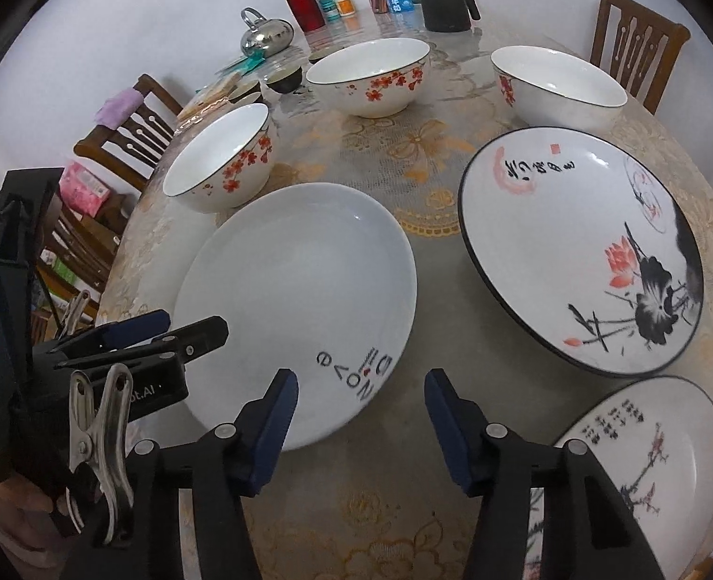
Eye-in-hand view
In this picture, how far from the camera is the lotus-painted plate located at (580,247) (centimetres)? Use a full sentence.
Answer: Looking through the camera, the lotus-painted plate located at (580,247) is about 14.0 centimetres away.
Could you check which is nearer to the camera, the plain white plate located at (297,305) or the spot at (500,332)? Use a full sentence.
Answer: In this photo, of the plain white plate located at (297,305) and the spot at (500,332), the one closer to the camera is the spot at (500,332).
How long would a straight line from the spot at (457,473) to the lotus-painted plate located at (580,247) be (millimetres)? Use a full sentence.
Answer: The 3D distance between the spot at (457,473) and the lotus-painted plate located at (580,247) comes to 154 millimetres.
